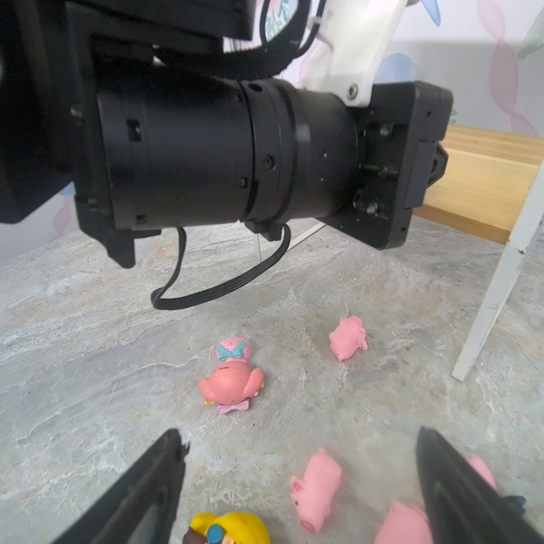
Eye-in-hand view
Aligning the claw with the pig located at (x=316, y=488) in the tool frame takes 0.7 centimetres to the right and 13.5 centimetres down.
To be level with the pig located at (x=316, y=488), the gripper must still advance 6.6 centimetres.
